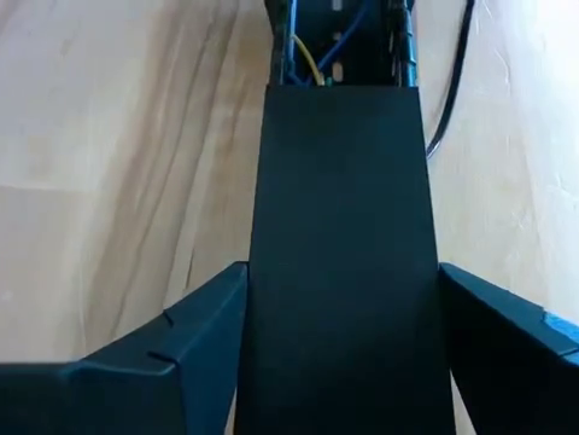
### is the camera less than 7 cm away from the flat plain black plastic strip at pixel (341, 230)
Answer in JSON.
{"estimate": false}

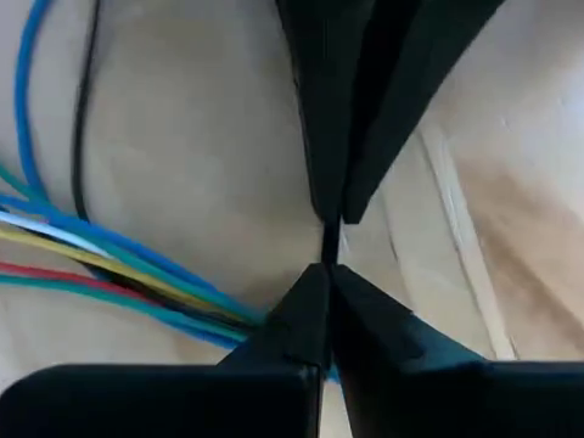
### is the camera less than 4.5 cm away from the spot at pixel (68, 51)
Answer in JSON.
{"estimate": false}

